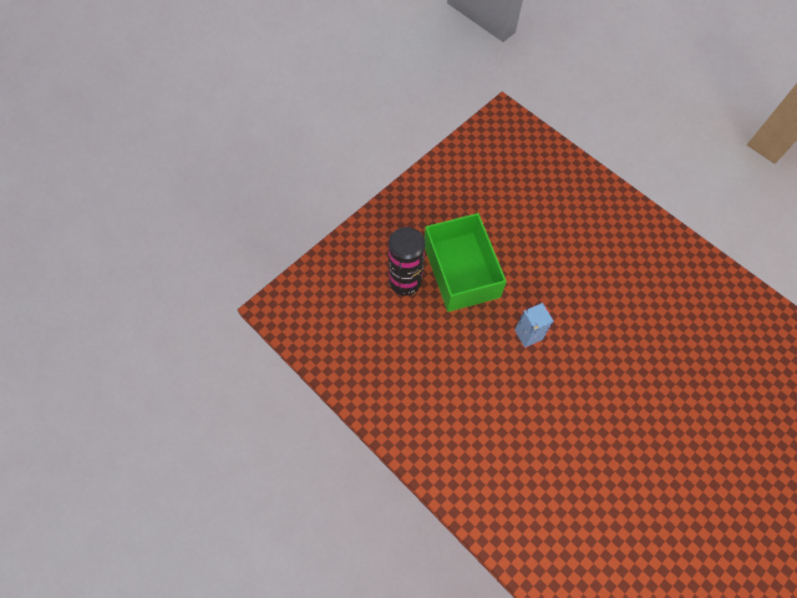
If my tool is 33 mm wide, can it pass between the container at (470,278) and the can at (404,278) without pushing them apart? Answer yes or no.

No

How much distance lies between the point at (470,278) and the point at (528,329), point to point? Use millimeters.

Around 143 mm

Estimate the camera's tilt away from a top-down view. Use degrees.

Around 24 degrees

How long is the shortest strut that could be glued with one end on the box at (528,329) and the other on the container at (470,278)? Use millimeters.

Around 59 mm

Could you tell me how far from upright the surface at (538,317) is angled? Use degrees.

Around 90 degrees

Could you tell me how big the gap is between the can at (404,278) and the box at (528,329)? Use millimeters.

Around 164 mm

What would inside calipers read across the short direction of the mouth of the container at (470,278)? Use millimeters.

Around 84 mm

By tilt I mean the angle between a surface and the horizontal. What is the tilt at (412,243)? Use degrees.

Around 0 degrees

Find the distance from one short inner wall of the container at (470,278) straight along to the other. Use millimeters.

Around 122 mm

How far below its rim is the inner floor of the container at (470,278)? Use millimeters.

Around 57 mm

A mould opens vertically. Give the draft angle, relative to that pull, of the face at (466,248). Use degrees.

Around 90 degrees

